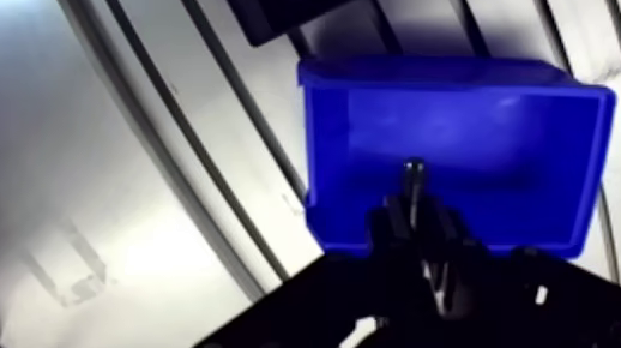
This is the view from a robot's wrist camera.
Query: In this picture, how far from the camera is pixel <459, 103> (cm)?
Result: Close to 28 cm.
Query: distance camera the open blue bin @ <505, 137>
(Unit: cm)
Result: 29 cm from the camera.
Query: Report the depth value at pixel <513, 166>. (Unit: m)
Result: I'd estimate 0.29 m.
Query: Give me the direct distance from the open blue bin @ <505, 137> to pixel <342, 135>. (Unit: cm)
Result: Looks like 11 cm.
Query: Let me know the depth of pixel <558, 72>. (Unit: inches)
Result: Looks like 9 in.
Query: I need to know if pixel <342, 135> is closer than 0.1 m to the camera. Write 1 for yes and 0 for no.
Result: 0
